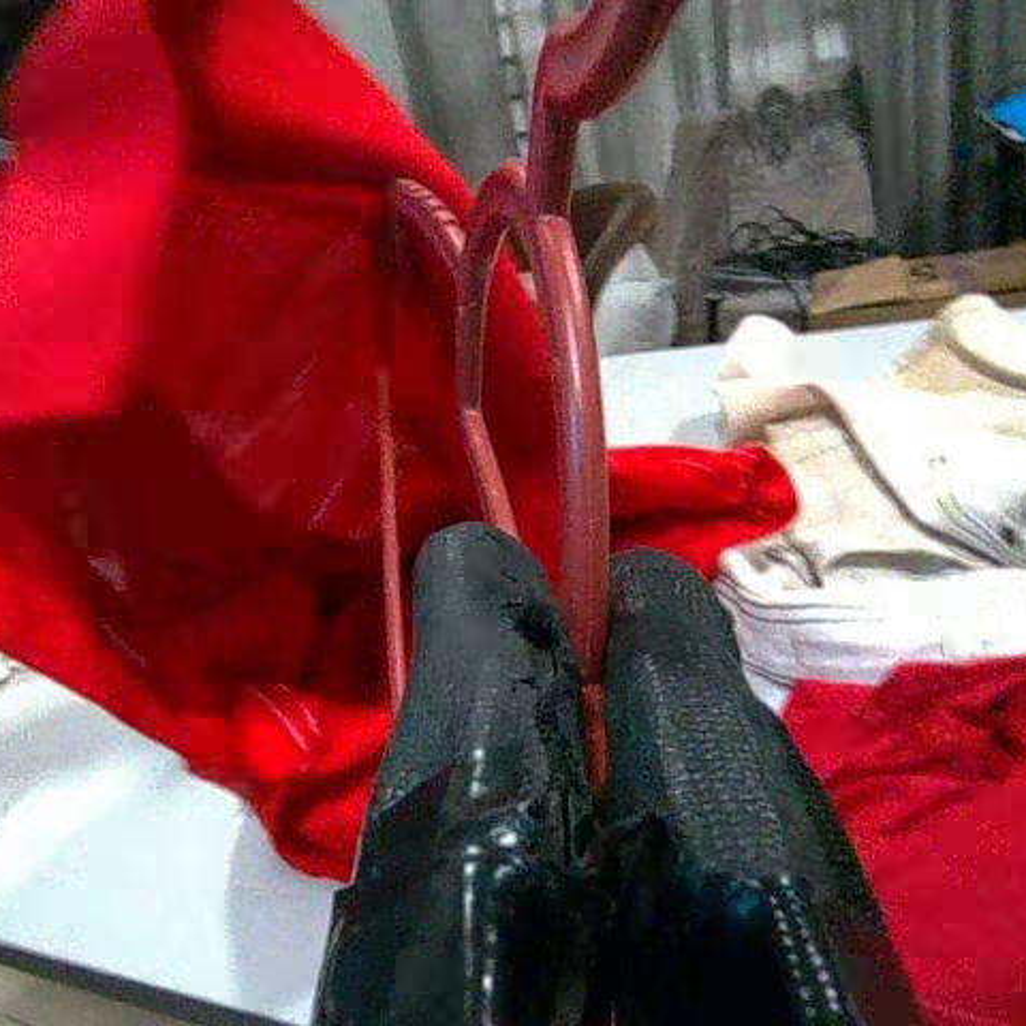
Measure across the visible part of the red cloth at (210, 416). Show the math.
Real size ≈ 15.9 cm
Edges: (74, 690), (375, 85)
Size in the image = √((375 - 74)² + (690 - 85)²) = 676 px
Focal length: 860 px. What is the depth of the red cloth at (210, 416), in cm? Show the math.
Depth = focal length · real size / size in the image = 860 · 15.9 / 676 = 20.2 cm
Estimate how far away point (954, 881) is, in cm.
23.1
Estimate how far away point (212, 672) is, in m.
0.24
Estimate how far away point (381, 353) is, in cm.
22.4
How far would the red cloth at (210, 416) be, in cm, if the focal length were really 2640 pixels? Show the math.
Depth = focal length · real size / size in the image = 2640 · 15.9 / 676 = 62.1 cm
